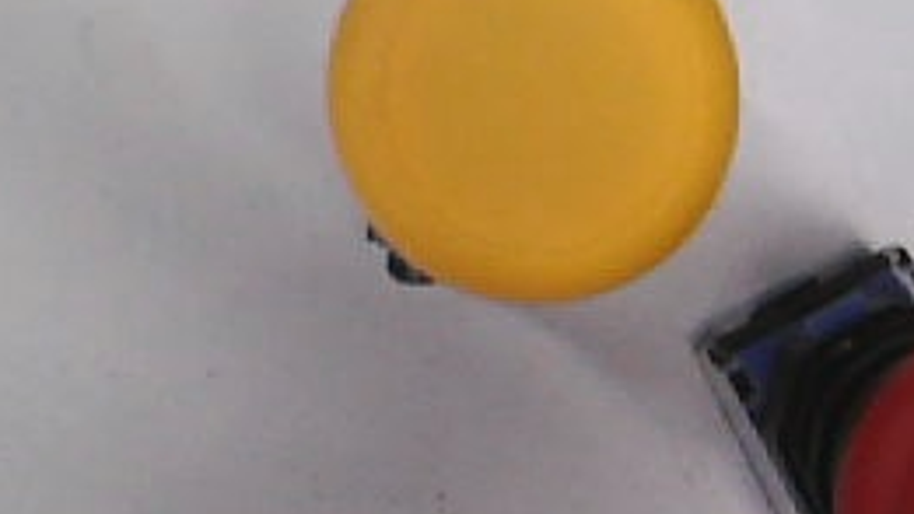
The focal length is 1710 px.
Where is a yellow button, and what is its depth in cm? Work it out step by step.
Position in the image: (537, 89)
Edge pixels: (330, 92), (737, 92)
Apparent size = 737 - 330 = 407 px
Physical size ≈ 3.8 cm
Distance from the camera = focal length * physical size / apparent size = 1710 * 3.8 / 407 = 16.0 cm
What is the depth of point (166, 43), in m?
0.23
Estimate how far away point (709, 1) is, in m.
0.16
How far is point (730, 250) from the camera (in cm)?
24.1
